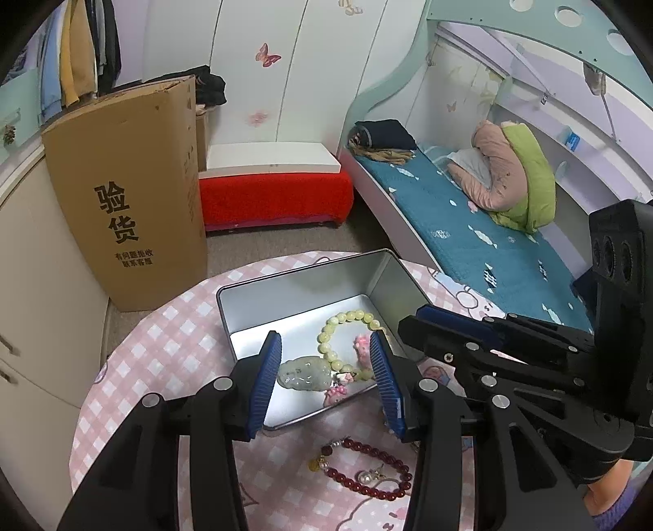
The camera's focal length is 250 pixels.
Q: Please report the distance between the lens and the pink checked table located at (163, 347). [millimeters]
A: about 179 mm
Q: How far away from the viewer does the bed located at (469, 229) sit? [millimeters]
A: about 1002 mm
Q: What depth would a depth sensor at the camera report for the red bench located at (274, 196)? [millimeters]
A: about 1138 mm
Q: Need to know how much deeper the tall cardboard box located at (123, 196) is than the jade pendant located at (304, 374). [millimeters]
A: about 324 mm
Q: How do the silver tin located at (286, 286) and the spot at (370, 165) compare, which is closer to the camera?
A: the silver tin located at (286, 286)
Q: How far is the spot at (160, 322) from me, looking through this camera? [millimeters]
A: about 193 mm
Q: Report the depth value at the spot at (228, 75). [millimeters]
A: about 877 mm
